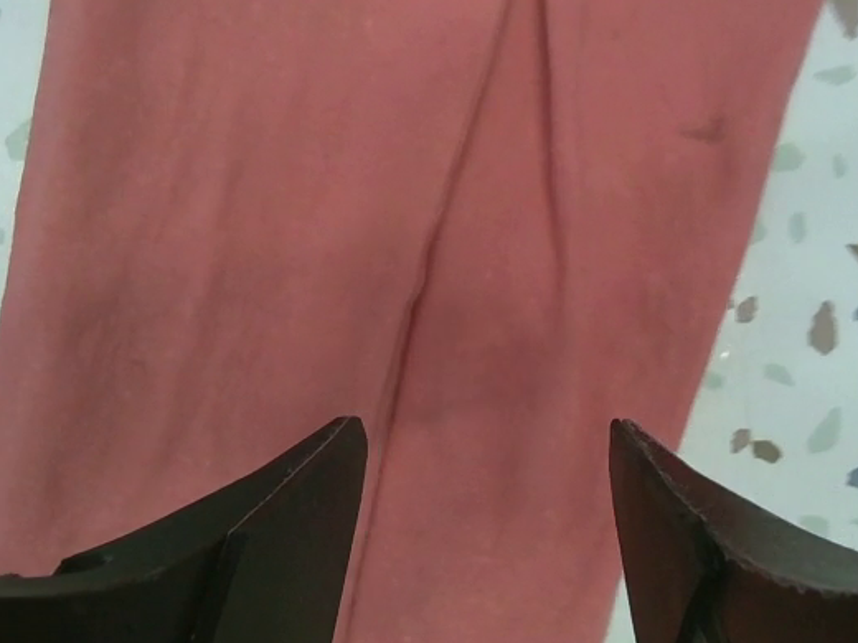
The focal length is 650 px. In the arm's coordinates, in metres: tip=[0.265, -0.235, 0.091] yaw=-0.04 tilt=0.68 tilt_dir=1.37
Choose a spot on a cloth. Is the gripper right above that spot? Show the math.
Cloth: pixel (312, 170)
Spot straight below the gripper: (464, 355)
Offset right in the image ≈ -0.049 m
Offset up in the image ≈ 0.062 m
Image right, in the arm's axes = (cos(yaw), sin(yaw)) = (cos(-0.04), sin(-0.04)) = (0.999, -0.040)
Image up, in the arm's axes = (-sin(yaw), cos(yaw)) = (0.040, 0.999)
Move = offset right × image right + offset up × image up = -0.049 × (0.999, -0.040) + 0.062 × (0.040, 0.999) = (-0.046, 0.064) m
New position = tip + move = (0.265, -0.235) + (-0.046, 0.064) = (0.219, -0.171) m
Distance to move = √((-0.046)² + 0.064²) = 0.079 m
Lined up (within 0.02 m)? 0.079 ≥ 0.02, so no
